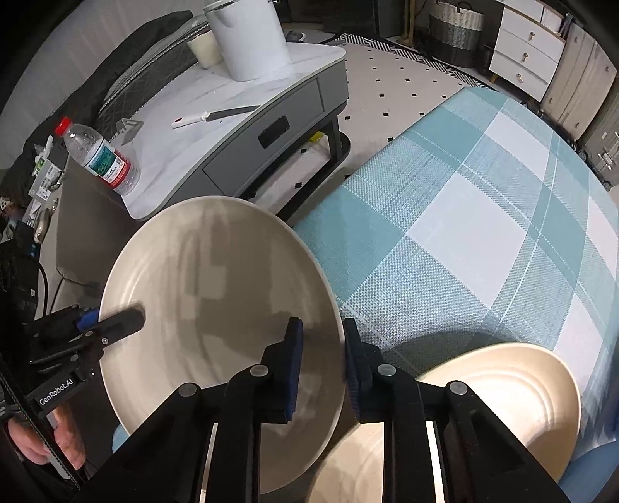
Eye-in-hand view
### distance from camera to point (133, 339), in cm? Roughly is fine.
14 centimetres

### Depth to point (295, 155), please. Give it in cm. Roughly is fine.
72 centimetres

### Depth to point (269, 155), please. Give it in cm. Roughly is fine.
44 centimetres

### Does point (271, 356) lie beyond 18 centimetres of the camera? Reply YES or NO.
NO

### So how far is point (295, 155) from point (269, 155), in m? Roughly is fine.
0.32 metres

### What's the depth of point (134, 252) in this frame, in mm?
142 millimetres

